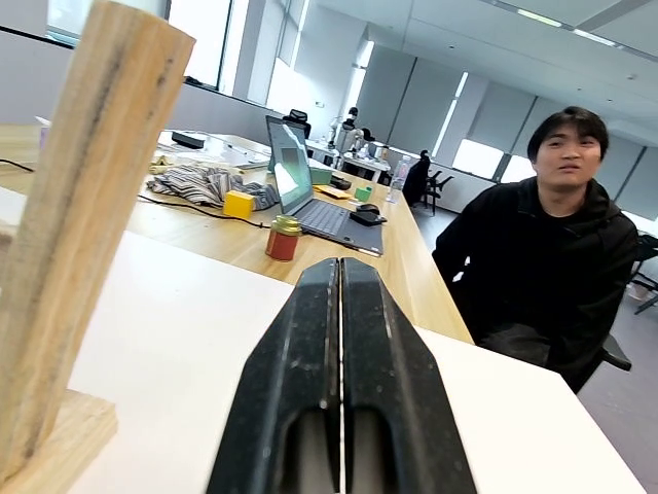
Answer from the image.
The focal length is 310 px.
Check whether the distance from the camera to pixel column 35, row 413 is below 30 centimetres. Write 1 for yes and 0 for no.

1

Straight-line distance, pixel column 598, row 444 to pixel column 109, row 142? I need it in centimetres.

around 50.5 centimetres

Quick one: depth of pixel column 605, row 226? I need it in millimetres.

around 857 millimetres

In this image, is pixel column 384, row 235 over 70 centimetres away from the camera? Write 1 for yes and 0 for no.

1

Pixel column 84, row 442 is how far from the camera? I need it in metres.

around 0.181 metres

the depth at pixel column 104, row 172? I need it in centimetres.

around 11.5 centimetres

